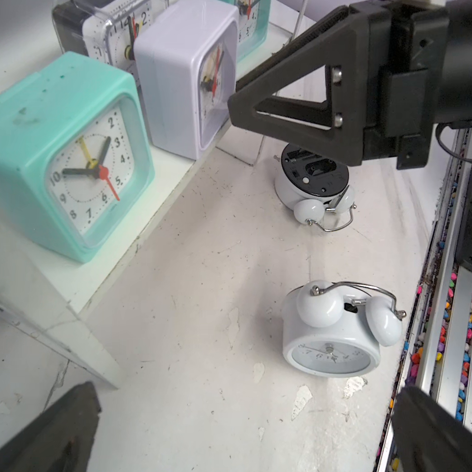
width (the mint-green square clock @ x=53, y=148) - 7 cm
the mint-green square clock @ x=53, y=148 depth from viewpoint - 10 cm
